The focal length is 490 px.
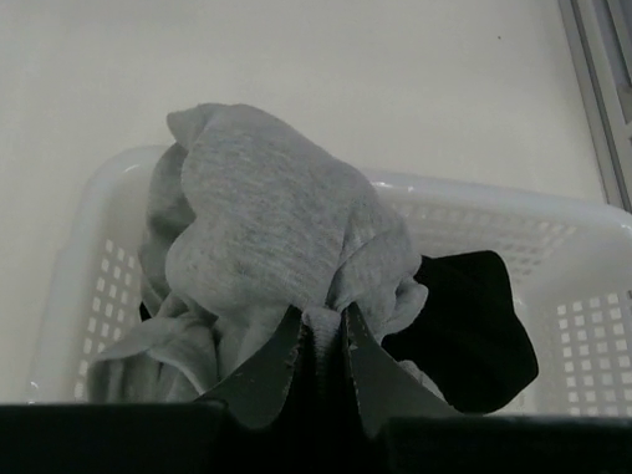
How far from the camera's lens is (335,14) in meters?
0.457

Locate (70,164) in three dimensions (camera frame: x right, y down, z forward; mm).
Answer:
(-179, -53, 362)

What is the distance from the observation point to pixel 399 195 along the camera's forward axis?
288 millimetres

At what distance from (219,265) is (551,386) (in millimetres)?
308

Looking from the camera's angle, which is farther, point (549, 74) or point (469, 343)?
point (549, 74)

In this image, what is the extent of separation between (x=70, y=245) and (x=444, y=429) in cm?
24.4

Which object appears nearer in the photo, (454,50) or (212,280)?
(212,280)

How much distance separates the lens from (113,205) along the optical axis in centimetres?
25.6

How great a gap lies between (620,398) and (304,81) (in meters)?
0.338

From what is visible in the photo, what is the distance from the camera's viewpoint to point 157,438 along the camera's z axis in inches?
1.31

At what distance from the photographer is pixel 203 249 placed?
0.468 feet

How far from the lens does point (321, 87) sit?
42.6cm

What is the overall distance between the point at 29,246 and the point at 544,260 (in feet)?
1.177

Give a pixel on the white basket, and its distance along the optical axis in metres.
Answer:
[587,312], 0.333 metres

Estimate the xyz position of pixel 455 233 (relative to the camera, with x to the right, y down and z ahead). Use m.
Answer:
(0.093, -0.002, 0.318)

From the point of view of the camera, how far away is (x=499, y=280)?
1.068ft

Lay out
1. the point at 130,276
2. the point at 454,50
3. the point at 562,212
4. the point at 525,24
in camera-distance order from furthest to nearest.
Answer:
the point at 525,24
the point at 454,50
the point at 562,212
the point at 130,276

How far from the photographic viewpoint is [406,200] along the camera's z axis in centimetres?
29.1
